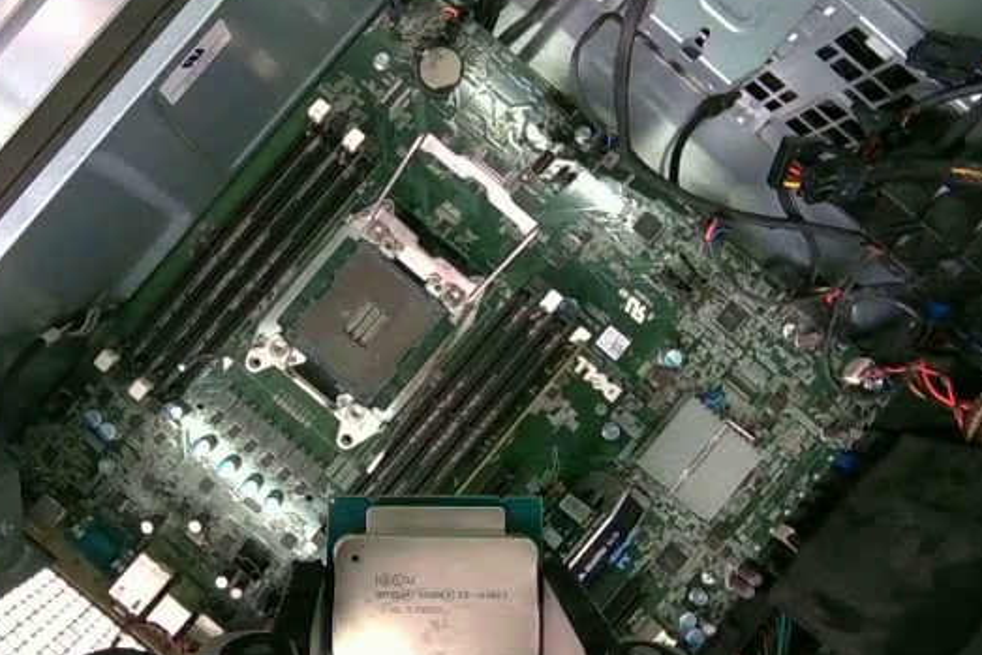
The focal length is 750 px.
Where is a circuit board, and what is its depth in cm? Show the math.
Pixel: (571, 359)
Opposite edges: (191, 231), (679, 645)
Size in the image = sqrt((679 - 191)^2 + (645 - 231)^2) = 640 px
Physical size: about 30.0 cm
Distance from the camera = focal length * physical size / size in the image = 750 * 30.0 / 640 = 35.2 cm
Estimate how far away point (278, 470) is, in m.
0.35
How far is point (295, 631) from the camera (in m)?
0.12
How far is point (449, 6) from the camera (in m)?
0.33
